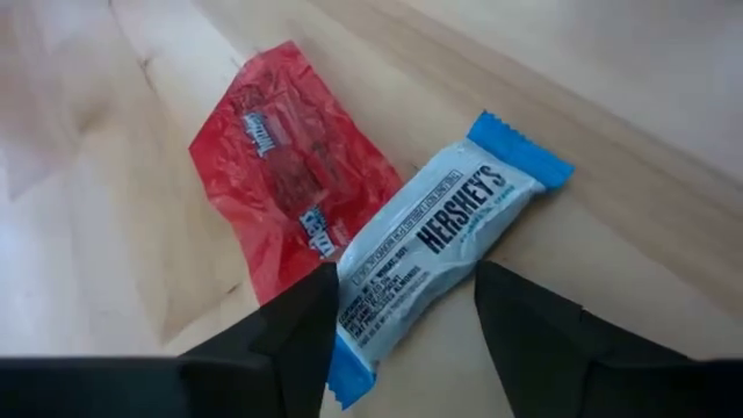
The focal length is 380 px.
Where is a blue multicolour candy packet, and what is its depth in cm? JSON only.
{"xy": [416, 250], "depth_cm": 10.4}
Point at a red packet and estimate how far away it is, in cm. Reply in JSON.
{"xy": [300, 180], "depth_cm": 13.0}
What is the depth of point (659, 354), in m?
0.058
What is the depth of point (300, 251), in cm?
12.1
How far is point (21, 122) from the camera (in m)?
0.211
